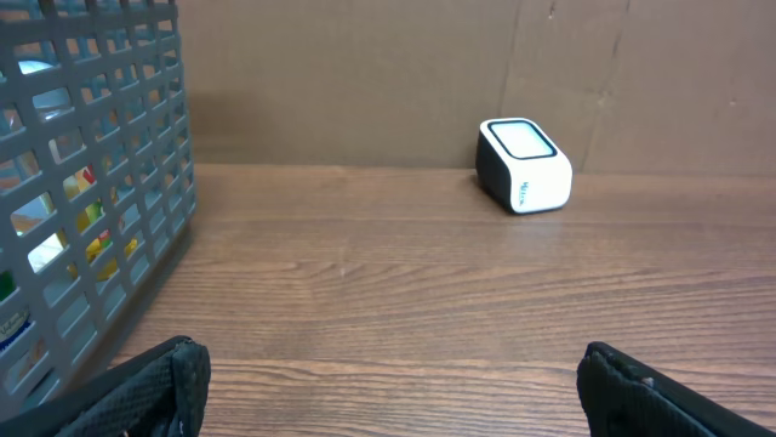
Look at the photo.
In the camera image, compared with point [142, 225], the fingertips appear lower.
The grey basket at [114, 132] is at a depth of 10 inches.
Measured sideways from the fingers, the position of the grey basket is 7 inches to the left.
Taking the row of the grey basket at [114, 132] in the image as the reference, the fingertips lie below it.
